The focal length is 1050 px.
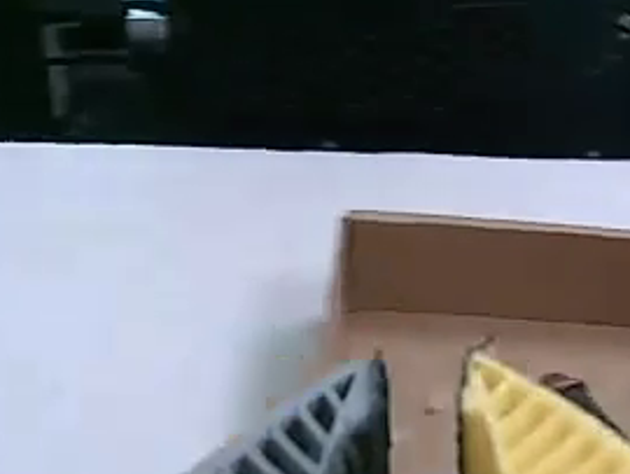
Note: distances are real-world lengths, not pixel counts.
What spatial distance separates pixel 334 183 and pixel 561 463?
43.0cm

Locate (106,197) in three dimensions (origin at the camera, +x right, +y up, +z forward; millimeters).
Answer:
(-93, 18, 493)

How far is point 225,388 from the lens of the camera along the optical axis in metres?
0.390

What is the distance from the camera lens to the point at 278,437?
0.368 feet

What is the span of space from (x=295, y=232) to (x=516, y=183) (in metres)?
0.127

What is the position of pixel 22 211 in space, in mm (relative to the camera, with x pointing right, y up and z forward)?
(-125, 12, 477)

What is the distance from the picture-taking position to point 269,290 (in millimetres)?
444

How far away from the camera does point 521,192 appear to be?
53.1 centimetres

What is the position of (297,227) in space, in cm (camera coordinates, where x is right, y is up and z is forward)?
(-0.8, 0.4, 48.9)

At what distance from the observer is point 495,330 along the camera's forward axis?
1.344 feet

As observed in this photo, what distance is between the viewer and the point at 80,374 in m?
0.391

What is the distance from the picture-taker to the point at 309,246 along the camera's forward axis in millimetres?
476

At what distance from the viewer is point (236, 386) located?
1.286 feet

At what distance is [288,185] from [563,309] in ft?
0.537

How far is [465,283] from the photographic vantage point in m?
0.406
